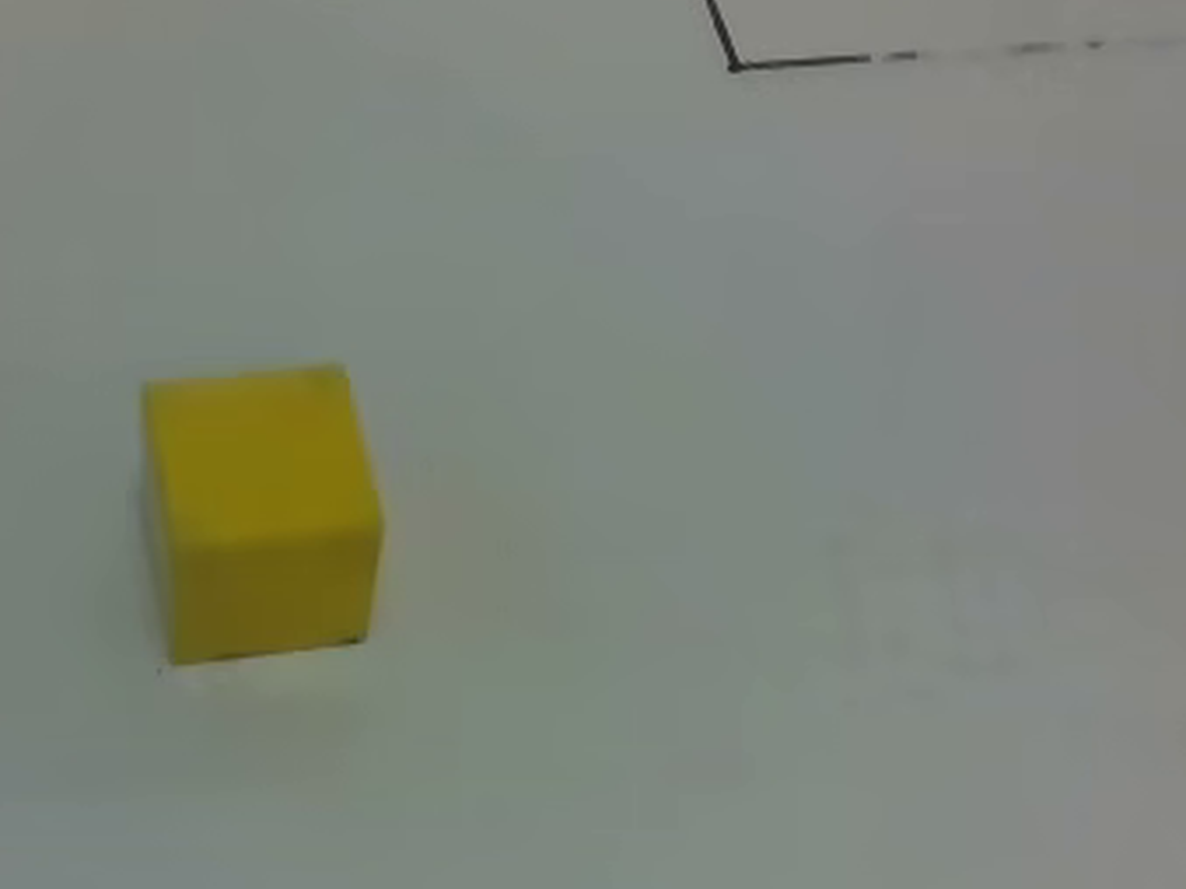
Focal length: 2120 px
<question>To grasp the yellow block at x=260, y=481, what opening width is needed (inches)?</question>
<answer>I'd say 1.6in.</answer>
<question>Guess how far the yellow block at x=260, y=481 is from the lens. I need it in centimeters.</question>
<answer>It's about 38.7cm away.</answer>
